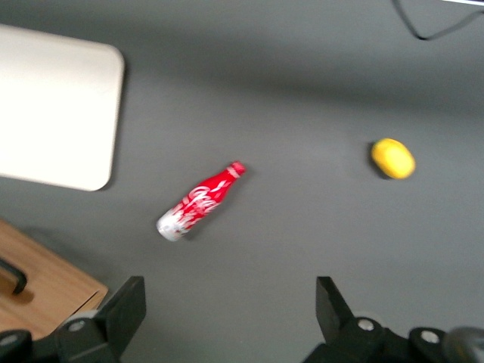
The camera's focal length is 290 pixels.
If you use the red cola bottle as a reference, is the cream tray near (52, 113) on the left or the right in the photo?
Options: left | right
left
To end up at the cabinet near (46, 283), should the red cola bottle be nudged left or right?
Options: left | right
left
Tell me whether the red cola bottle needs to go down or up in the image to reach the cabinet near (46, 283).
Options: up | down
down
